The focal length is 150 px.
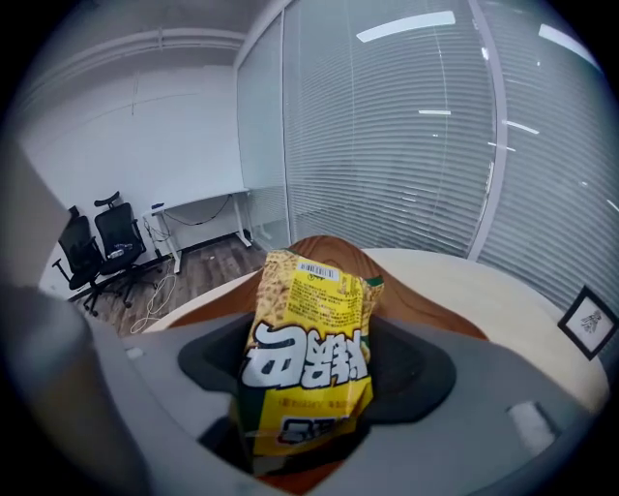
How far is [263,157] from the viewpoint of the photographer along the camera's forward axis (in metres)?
1.14

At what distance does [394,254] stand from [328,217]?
20.28 inches

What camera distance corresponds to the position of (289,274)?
94 mm

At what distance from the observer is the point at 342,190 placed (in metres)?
0.68

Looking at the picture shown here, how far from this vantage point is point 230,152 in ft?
4.97

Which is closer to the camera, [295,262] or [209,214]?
[295,262]

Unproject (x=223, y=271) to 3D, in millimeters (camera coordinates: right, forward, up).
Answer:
(-951, 1417, -288)

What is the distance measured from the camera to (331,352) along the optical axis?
0.226 feet

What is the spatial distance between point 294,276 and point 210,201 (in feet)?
6.96

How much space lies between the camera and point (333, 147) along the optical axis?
0.63 m

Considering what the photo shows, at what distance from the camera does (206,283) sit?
4.071 ft

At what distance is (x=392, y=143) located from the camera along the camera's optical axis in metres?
0.43

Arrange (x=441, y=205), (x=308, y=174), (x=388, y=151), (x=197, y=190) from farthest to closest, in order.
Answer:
(x=197, y=190)
(x=308, y=174)
(x=388, y=151)
(x=441, y=205)

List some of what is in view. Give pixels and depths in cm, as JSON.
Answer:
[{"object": "yellow printed snack packet", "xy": [308, 358], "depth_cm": 6.5}]

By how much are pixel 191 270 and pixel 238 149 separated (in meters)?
1.59

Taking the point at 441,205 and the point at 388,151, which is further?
the point at 388,151

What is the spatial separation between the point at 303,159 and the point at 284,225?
567 millimetres

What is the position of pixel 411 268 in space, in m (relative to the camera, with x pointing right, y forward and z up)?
(0.222, 0.289, -0.054)
